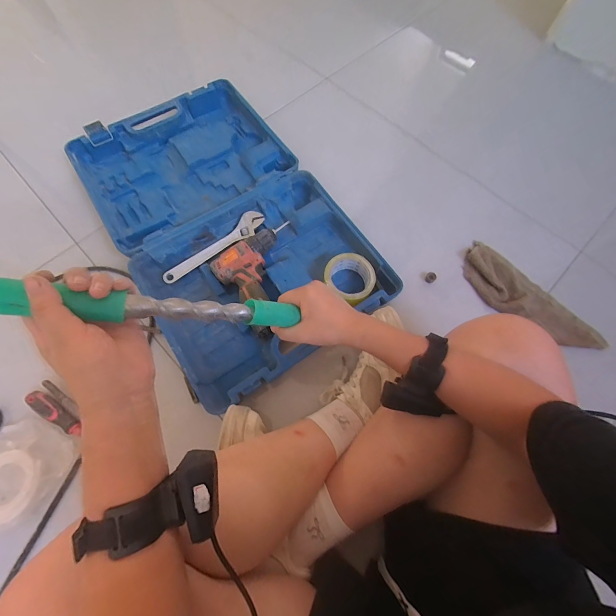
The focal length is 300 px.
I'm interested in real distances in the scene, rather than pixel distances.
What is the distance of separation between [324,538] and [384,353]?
26.9 centimetres

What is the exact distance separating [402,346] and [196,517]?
0.26 m

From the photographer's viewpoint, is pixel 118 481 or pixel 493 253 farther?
pixel 493 253

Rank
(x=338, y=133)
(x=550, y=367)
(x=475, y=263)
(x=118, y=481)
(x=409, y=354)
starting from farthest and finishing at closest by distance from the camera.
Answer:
(x=338, y=133) > (x=475, y=263) > (x=550, y=367) > (x=409, y=354) > (x=118, y=481)

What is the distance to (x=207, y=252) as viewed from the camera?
0.65 meters

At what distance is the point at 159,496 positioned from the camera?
0.836ft

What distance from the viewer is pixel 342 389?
0.51 m

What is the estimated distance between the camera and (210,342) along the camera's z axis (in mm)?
589

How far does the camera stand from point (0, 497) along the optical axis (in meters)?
0.46

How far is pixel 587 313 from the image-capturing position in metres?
0.85

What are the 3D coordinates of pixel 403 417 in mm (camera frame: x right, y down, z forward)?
(126, 144, 395)

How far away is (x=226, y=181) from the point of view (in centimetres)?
72.0

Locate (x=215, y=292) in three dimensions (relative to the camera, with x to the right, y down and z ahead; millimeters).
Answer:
(-189, -32, 616)

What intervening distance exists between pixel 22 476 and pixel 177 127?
0.78m

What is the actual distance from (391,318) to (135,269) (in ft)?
1.64

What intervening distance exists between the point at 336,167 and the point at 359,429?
65.1 cm

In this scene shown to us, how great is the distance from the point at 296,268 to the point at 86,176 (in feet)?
1.73

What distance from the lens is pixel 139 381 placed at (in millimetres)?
260

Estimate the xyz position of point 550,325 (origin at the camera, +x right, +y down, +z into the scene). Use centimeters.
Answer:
(49.3, 3.5, 61.1)

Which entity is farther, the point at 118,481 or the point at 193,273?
the point at 193,273

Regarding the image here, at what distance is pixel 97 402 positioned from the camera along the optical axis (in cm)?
23.6

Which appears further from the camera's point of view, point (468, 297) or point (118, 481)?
point (468, 297)

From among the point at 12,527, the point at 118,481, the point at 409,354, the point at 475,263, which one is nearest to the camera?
the point at 118,481
